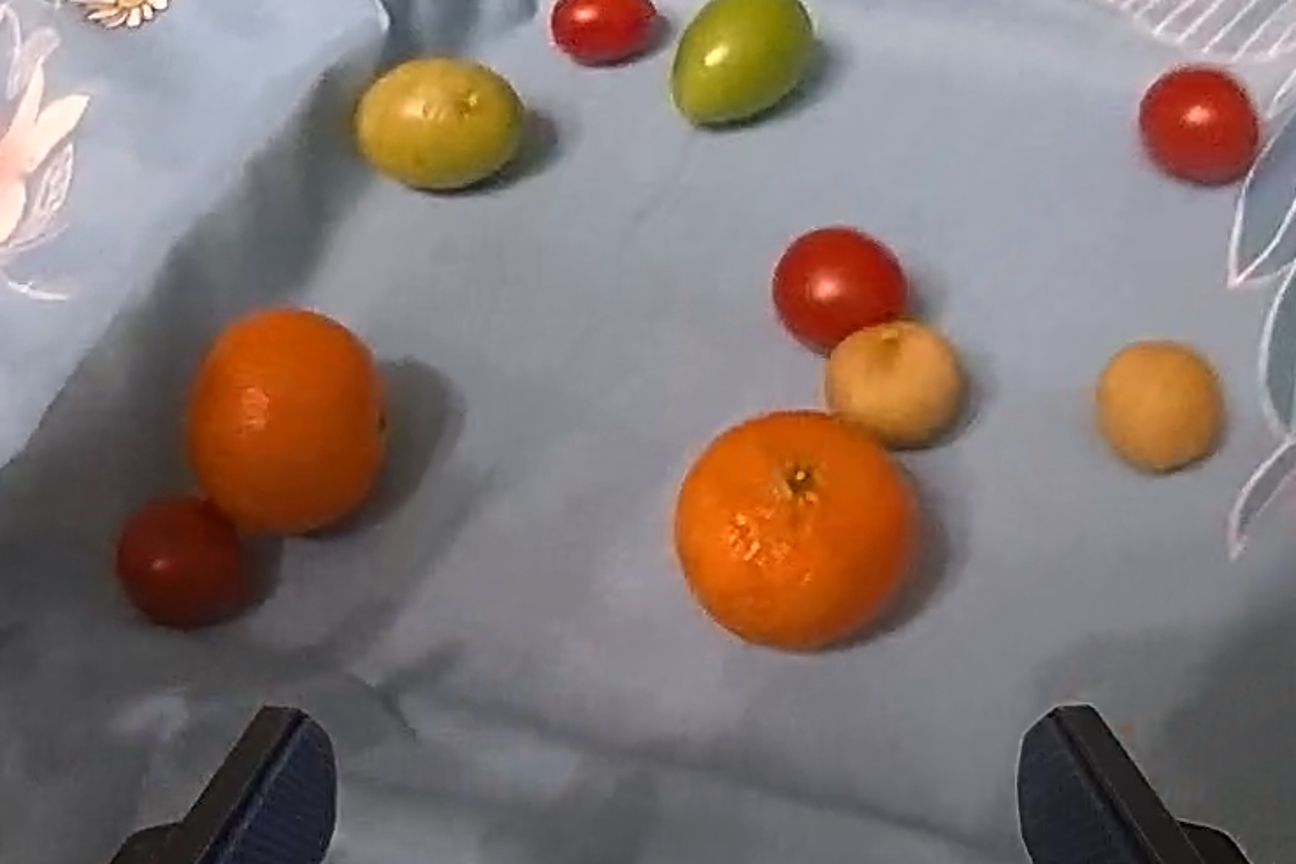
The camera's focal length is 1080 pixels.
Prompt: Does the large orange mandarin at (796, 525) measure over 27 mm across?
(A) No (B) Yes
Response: (B)

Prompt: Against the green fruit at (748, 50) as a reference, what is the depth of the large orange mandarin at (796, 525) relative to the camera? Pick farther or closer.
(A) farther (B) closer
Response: (B)

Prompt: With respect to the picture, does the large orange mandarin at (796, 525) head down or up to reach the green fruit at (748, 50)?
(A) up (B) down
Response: (A)

